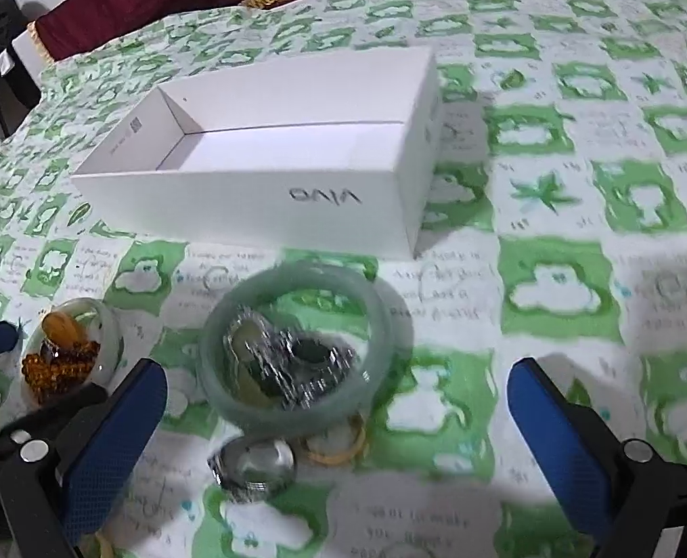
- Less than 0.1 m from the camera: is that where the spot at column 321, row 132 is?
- No
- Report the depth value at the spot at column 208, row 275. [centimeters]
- Approximately 18.2 cm
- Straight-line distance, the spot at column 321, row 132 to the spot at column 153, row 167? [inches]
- Approximately 4.4 in
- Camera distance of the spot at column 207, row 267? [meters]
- Approximately 0.184 m
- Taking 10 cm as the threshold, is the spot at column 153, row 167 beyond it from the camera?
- Yes
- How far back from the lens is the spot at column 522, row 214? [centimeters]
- Approximately 15.8 cm
